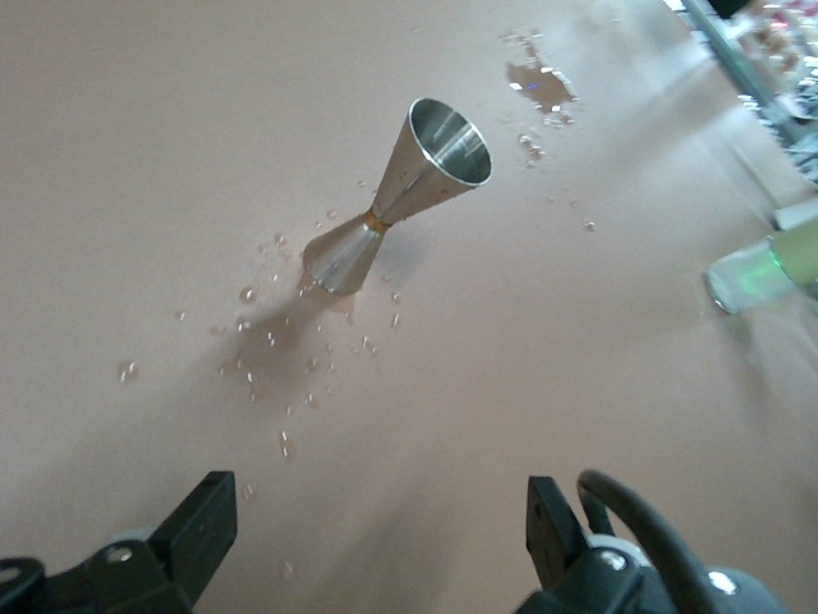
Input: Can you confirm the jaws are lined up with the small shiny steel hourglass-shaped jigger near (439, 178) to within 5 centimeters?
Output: no
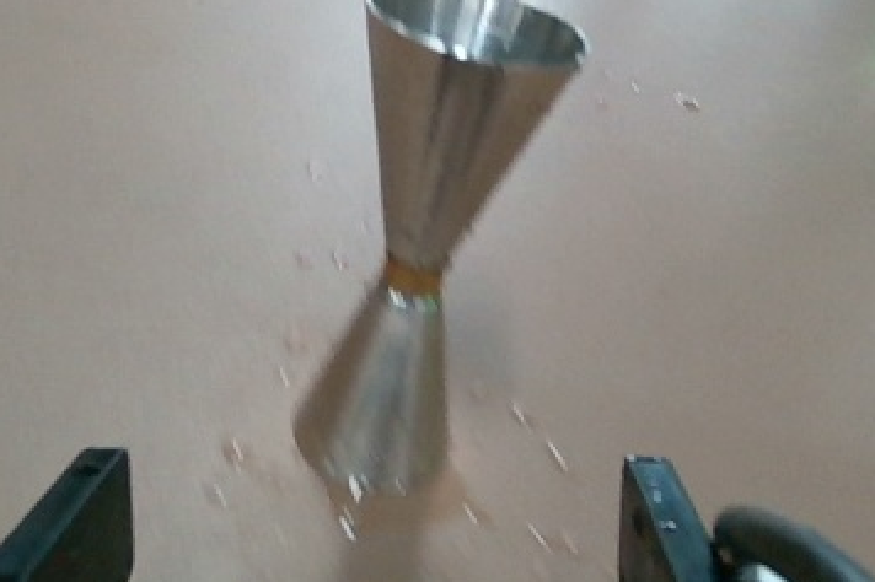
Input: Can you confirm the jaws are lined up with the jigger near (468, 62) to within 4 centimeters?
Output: no
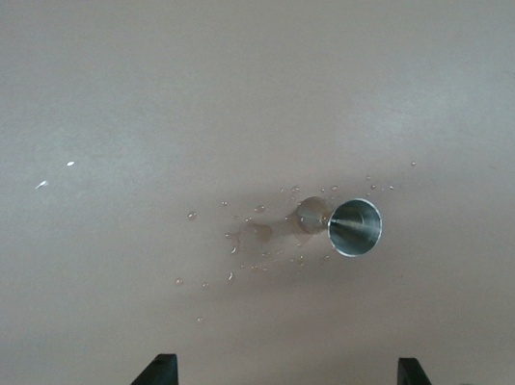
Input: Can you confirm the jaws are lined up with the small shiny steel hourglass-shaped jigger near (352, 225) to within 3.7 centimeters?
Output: no
